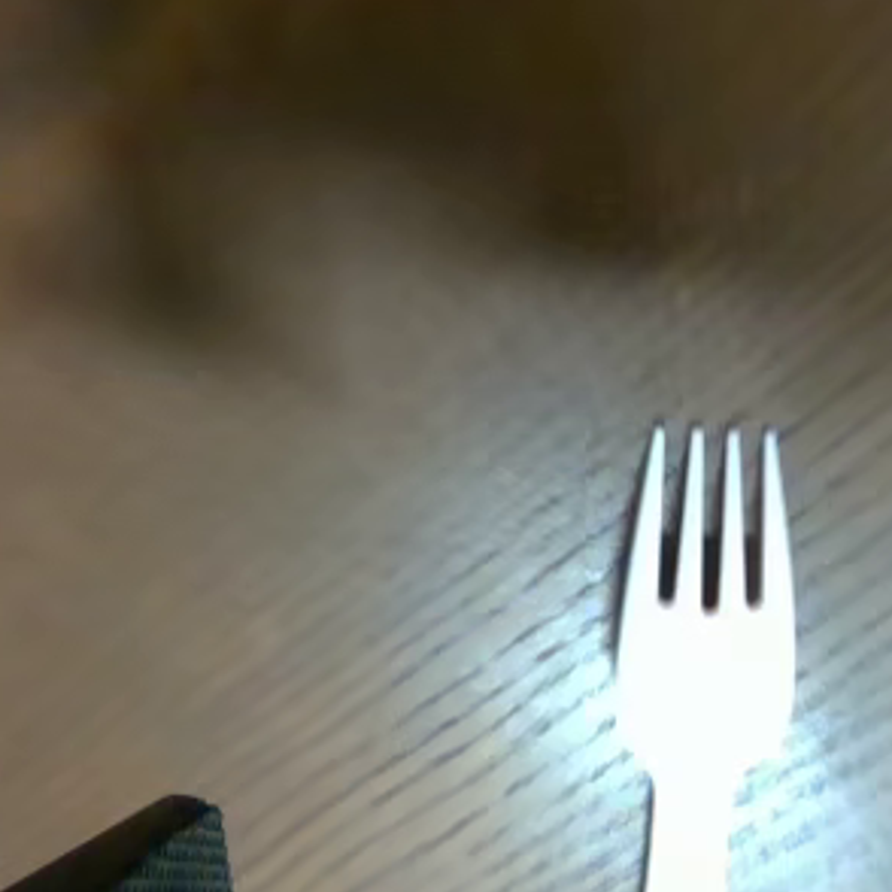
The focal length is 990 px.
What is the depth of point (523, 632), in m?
0.15
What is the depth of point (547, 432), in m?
0.14
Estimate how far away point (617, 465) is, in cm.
14.1
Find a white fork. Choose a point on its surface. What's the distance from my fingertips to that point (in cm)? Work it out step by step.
Where the fingertips would meet: pixel (574, 885), depth ≈ 9.5 cm
White fork: pixel (702, 659), depth ≈ 15.3 cm
Forward = object depth - fingertip depth = 15.3 - 9.5 = 5.8 cm
Right of the fingertips ≈ 2.0 cm
Down from the fingertips ≈ -1.4 cm
Straight-line distance = sqrt(forward^2 + right^2 + down^2) = sqrt(5.8^2 + 2.0^2 + (-1.4)^2) = 6.3 cm
